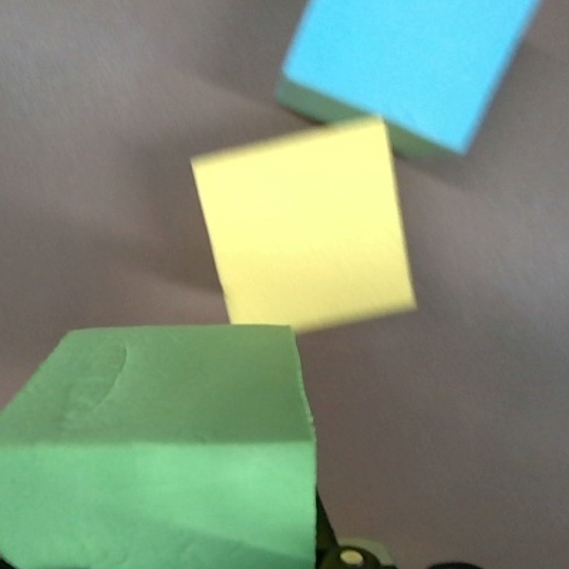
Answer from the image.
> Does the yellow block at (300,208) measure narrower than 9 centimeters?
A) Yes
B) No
A) Yes
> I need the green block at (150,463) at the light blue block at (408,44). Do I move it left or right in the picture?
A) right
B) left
A) right
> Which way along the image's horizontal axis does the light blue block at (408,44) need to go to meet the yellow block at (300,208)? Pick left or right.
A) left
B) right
A) left
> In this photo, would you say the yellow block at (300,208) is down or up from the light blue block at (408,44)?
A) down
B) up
A) down
